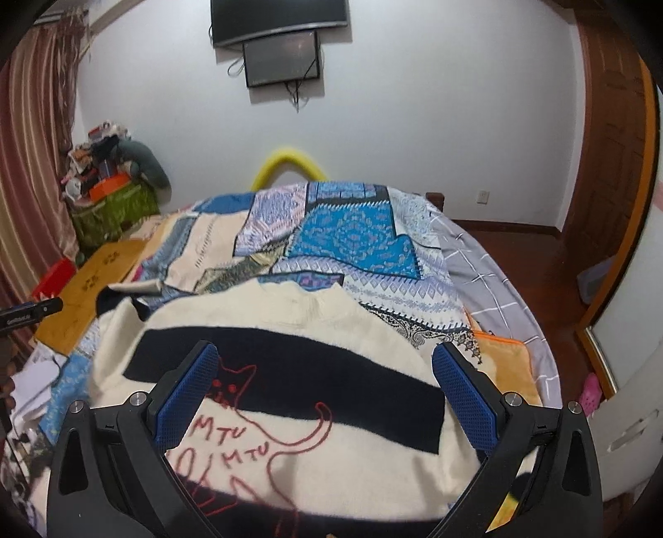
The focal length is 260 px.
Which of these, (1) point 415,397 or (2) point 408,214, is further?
(2) point 408,214

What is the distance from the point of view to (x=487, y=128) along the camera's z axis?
44.60 inches

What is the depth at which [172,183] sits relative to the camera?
1.456 metres

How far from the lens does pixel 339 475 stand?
16.7cm

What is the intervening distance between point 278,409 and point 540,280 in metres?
1.606

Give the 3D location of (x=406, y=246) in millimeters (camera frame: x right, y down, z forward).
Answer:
(168, -59, 497)

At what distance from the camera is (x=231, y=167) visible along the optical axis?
4.612 ft

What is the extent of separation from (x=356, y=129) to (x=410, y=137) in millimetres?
311

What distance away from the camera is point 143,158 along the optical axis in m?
1.190

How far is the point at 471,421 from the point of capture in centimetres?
6.8

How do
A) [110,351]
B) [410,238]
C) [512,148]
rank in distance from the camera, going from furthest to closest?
[512,148] → [410,238] → [110,351]

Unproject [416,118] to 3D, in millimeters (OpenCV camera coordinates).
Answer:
(521, -884, 1171)

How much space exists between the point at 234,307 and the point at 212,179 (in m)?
1.434

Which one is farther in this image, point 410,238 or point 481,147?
point 481,147

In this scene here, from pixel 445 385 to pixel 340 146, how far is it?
1.450m

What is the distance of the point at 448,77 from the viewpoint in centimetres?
98.0

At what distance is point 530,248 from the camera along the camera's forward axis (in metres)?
1.360

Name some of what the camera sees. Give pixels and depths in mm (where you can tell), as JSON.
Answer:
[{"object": "green bin", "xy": [111, 215], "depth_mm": 1108}, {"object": "yellow hoop", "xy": [287, 164]}, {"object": "patchwork bedspread", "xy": [343, 236], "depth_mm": 558}, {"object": "wooden door", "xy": [609, 137]}]
